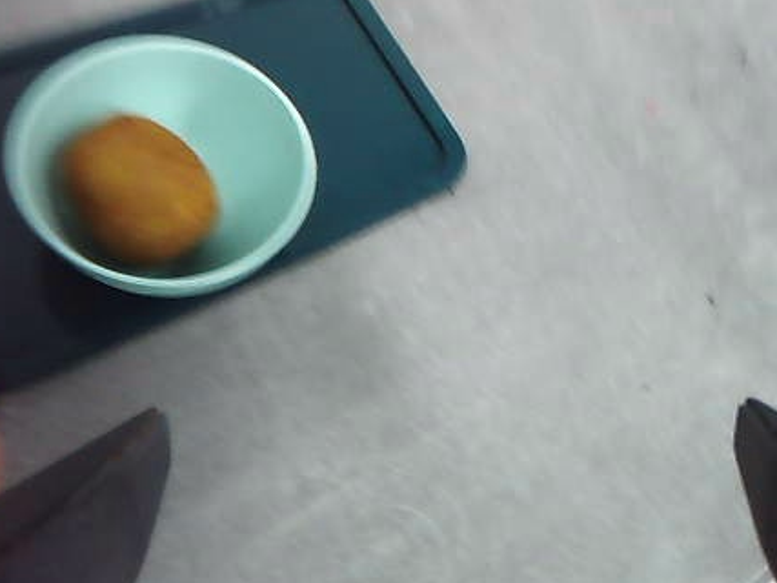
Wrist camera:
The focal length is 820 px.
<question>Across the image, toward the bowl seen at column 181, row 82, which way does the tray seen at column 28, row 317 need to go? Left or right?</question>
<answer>right</answer>
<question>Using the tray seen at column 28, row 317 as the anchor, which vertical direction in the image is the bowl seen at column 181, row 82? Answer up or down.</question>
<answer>up</answer>
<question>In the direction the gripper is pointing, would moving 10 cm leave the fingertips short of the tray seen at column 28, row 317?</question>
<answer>yes</answer>
